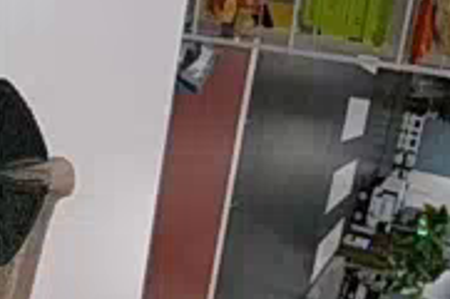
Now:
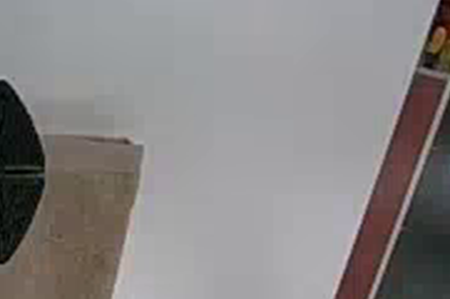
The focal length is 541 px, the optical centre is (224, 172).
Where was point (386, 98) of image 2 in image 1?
[156, 48]
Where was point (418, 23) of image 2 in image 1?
out of view
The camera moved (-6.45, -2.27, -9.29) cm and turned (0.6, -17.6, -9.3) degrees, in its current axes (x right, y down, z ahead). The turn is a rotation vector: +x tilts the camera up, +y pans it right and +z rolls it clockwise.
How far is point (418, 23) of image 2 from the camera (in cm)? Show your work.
Match in image 1: out of view, so can't triangulate
Estimated depth ≈ 54.5 cm
